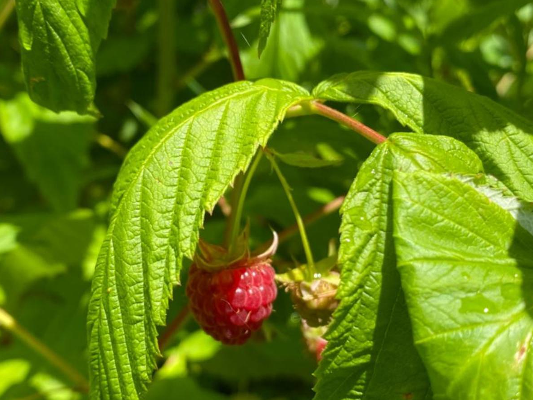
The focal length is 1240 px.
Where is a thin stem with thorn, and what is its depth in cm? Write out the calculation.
Pixel: (294, 212)
Opposite edges: (270, 152), (313, 272)
Apparent size = sqrt((313 - 270)^2 + (272 - 152)^2) = 127 px
True size ≈ 2.4 cm
Distance from the camera = focal length * true size / apparent size = 1240 * 2.4 / 127 = 23.4 cm
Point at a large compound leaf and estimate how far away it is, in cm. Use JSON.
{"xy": [371, 379], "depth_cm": 18.8}
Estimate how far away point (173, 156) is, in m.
0.21
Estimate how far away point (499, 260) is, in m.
0.18
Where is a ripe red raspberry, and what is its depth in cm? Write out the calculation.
Pixel: (231, 298)
Opposite edges: (191, 310), (275, 286)
Apparent size = sqrt((275 - 191)^2 + (310 - 286)^2) = 87 px
True size ≈ 1.7 cm
Distance from the camera = focal length * true size / apparent size = 1240 * 1.7 / 87 = 24.2 cm
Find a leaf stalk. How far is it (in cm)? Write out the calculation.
Pixel: (346, 121)
Opposite edges: (309, 103), (385, 141)
Apparent size = sqrt((385 - 309)^2 + (141 - 103)^2) = 85 px
True size ≈ 1.4 cm
Distance from the camera = focal length * true size / apparent size = 1240 * 1.4 / 85 = 20.4 cm
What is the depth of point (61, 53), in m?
0.21
